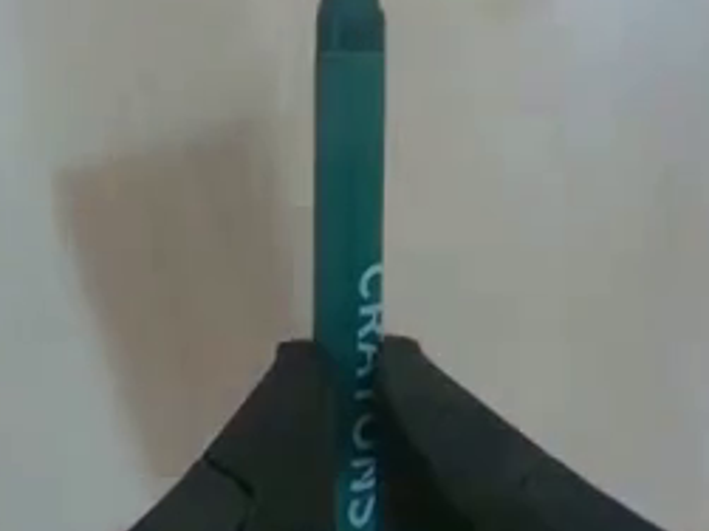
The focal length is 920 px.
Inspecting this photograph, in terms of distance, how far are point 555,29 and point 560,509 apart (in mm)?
101

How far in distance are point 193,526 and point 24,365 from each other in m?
0.11

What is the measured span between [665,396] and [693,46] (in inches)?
2.28

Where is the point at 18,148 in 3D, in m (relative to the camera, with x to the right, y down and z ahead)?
(-0.060, -0.021, 0.156)

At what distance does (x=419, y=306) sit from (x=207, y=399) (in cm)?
4.1

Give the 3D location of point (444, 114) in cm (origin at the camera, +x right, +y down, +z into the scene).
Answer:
(1.4, -2.5, 15.4)

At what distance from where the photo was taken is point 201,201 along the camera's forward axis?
0.514ft

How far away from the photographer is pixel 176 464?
0.17m

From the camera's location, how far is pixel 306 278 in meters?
0.16

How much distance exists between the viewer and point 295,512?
67 millimetres

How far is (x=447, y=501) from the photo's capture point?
70 mm

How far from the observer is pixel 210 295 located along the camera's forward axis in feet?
0.52

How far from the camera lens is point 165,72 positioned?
0.15m

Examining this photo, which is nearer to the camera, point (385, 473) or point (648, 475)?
point (385, 473)

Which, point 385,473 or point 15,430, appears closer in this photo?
point 385,473

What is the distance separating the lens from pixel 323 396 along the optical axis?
0.09m

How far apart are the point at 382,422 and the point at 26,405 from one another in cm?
10.0

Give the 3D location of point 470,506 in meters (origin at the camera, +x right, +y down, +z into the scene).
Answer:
(0.008, 0.017, 0.069)

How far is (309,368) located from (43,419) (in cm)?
8.7

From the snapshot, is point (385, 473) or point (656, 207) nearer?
point (385, 473)

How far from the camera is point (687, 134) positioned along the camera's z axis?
0.15 meters
